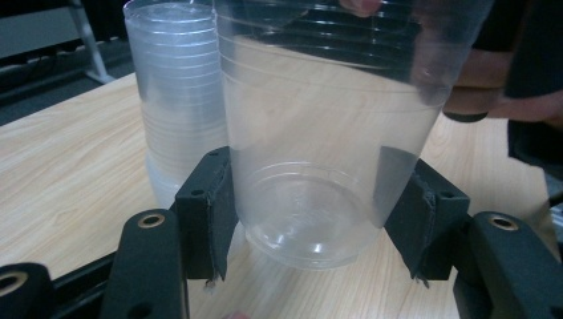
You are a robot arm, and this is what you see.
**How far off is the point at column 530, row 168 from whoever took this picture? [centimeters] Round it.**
It's roughly 36 centimeters from the lens.

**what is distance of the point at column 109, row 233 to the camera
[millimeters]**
252 millimeters or so.

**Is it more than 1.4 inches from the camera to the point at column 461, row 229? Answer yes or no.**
Yes.

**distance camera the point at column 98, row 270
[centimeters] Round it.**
Somewhere near 6 centimeters.

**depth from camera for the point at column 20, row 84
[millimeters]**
That's 1571 millimeters.

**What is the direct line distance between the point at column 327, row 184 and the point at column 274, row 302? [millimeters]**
Close to 176 millimeters.

